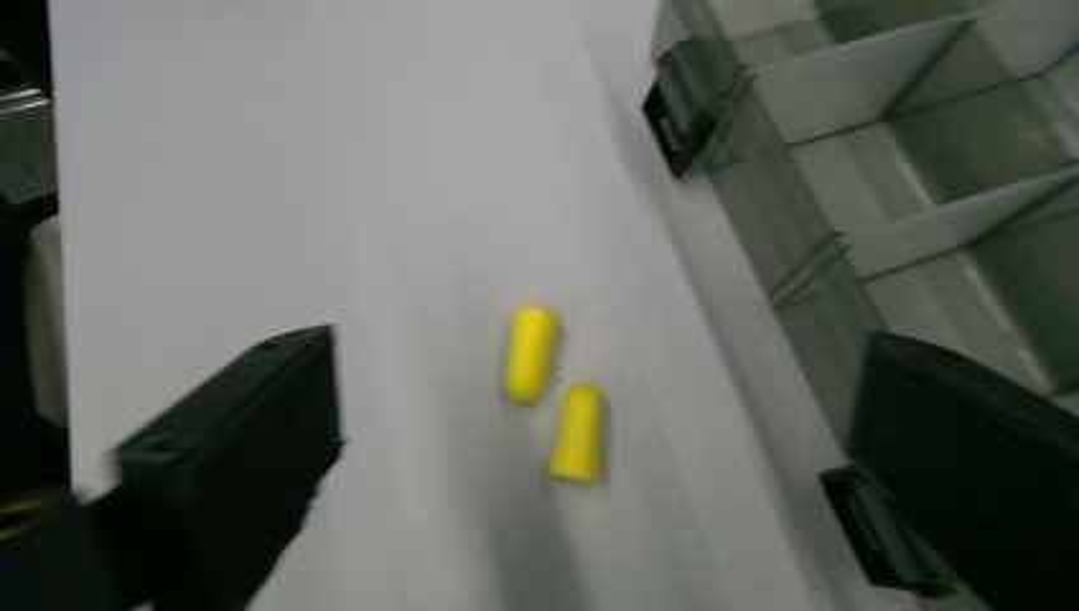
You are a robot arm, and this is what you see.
A grasp on the little yellow plug at (578,444) requires a jaw opening of about 1.1 cm.
In camera coordinates, the little yellow plug at (578,444) has a depth of 13.6 cm.
Along its longest axis, the little yellow plug at (578,444) measures 2.3 cm.
